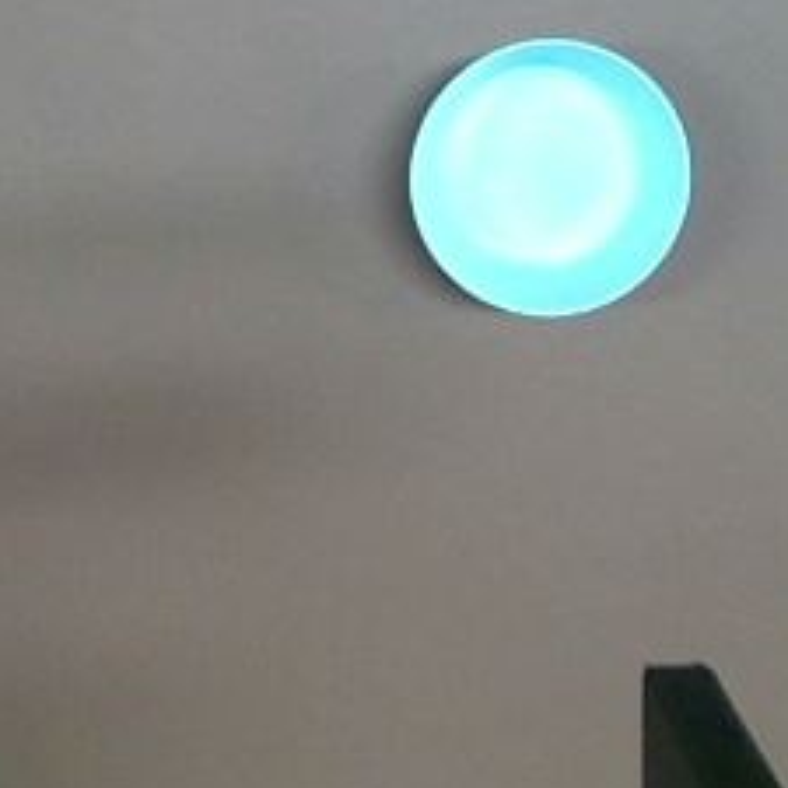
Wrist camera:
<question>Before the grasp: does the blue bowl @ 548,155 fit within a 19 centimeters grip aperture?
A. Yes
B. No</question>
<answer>A. Yes</answer>
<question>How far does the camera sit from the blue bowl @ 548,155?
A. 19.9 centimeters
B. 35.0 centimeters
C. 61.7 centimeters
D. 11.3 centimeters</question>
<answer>C. 61.7 centimeters</answer>
